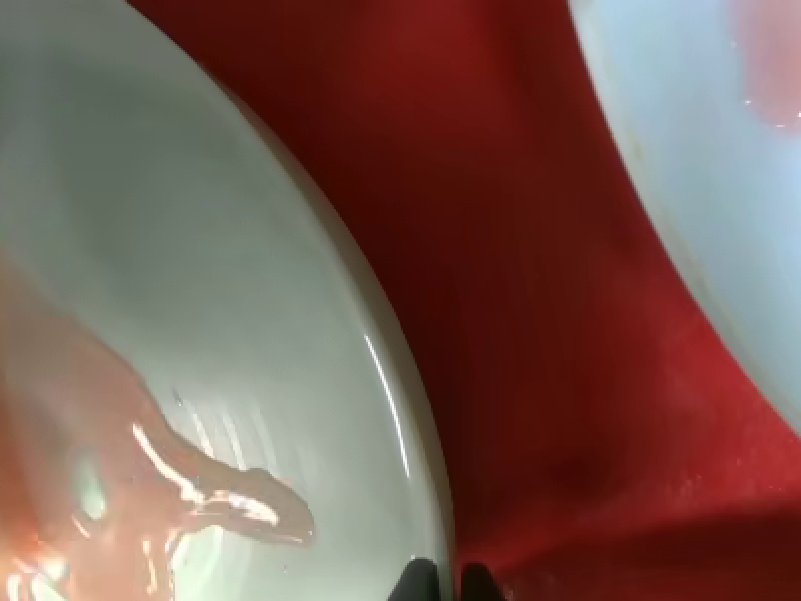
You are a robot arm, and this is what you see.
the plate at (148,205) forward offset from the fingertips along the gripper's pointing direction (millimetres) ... 37
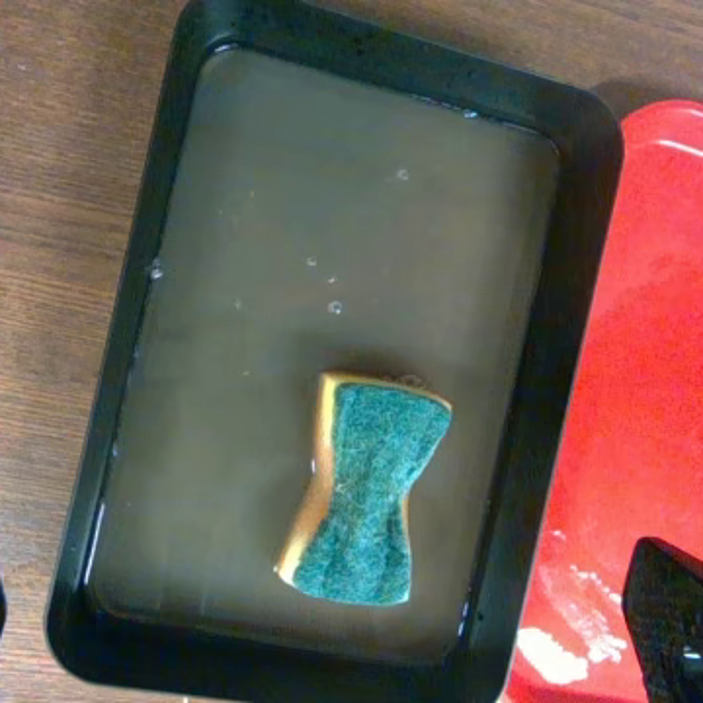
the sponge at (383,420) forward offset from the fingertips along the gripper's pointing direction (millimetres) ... 149
